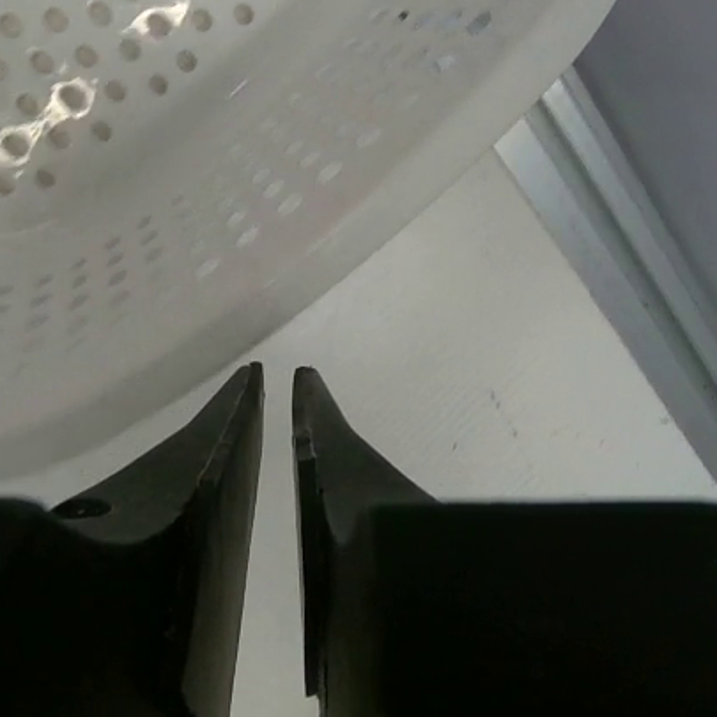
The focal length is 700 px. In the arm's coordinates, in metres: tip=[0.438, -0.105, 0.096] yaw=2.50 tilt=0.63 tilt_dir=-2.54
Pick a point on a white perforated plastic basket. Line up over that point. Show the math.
White perforated plastic basket: pixel (80, 124)
Going straight down, the gripper lands at: (229, 282)
Offset right in the picture ≈ -0.043 m
Offset up in the picture ≈ 0.050 m
Picture right, in the arm's axes = (cos(yaw), sin(yaw)) = (cos(2.50), sin(2.50)) = (-0.801, 0.598)
Picture up, in the arm's axes = (-sin(yaw), cos(yaw)) = (-0.598, -0.801)
Move = offset right × picture right + offset up × picture up = -0.043 × (-0.801, 0.598) + 0.050 × (-0.598, -0.801) = (0.005, -0.066) m
Goal = tip + move = (0.438, -0.105) + (0.005, -0.066) = (0.443, -0.171) m
Distance to move = √(0.005² + (-0.066)²) = 0.066 m
Already lined up (within 0.02 m)? 0.066 ≥ 0.02, so no
